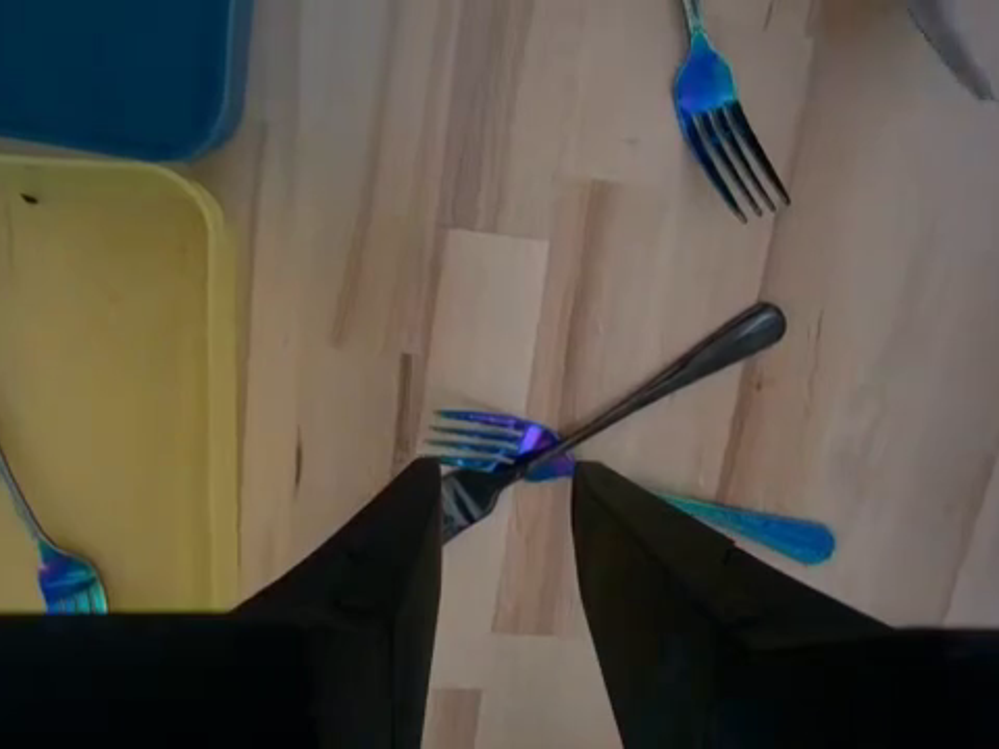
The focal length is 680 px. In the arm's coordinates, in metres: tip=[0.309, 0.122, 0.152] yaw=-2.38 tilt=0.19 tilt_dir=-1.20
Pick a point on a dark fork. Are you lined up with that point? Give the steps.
Dark fork: at (648, 392)
Where the gripper would land: (459, 360)
Offset right in the image ≈ 0.080 m
Offset up in the image ≈ -0.015 m
Image right, in the arm's axes = (cos(yaw), sin(yaw)) = (cos(-2.38), sin(-2.38)) = (-0.724, -0.690)
Image up, in the arm's axes = (-sin(yaw), cos(yaw)) = (0.690, -0.724)
Move = offset right * image right + offset up * image up = 0.080 * (-0.724, -0.690) + (-0.015) * (0.690, -0.724) = (-0.068, -0.044) m
New position = tip + move = (0.309, 0.122) + (-0.068, -0.044) = (0.241, 0.078) m
Distance to move = sqrt((-0.068)^2 + (-0.044)^2) = 0.081 m
Lined up (within 0.02 m)? 0.081 >= 0.02, so no
